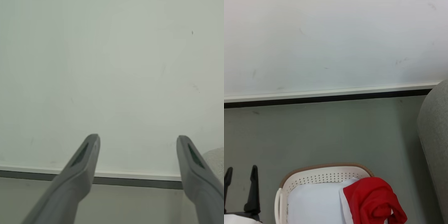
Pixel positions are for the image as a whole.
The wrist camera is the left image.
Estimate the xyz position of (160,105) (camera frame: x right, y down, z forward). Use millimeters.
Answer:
(164, -24, 668)

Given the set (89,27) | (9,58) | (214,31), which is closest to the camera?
(214,31)

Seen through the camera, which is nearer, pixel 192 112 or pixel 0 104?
pixel 192 112

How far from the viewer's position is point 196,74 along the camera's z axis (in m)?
0.606

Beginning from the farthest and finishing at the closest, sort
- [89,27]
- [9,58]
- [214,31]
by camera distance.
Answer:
[9,58], [89,27], [214,31]

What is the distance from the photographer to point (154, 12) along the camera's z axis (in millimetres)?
582

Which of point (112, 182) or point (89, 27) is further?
point (112, 182)

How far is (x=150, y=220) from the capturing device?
0.645m

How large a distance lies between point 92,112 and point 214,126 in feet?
1.450

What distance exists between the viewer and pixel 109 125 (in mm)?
743

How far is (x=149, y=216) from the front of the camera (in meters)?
0.662

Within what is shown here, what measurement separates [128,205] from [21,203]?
1.376 ft

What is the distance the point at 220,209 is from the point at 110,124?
0.680m

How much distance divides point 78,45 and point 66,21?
7.6 centimetres

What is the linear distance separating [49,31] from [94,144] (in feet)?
2.187

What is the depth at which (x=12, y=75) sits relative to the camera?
768mm

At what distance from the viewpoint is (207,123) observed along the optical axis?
0.647 m

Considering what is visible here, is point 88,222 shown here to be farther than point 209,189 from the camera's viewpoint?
Yes

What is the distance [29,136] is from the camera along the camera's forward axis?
845 mm

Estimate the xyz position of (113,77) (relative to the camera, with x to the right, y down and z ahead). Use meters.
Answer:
(0.004, -0.115, 0.678)

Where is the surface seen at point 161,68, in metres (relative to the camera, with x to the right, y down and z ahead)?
(0.159, -0.141, 0.627)

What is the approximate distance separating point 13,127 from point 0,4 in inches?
17.17

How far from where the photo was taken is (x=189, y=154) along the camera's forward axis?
0.292 ft
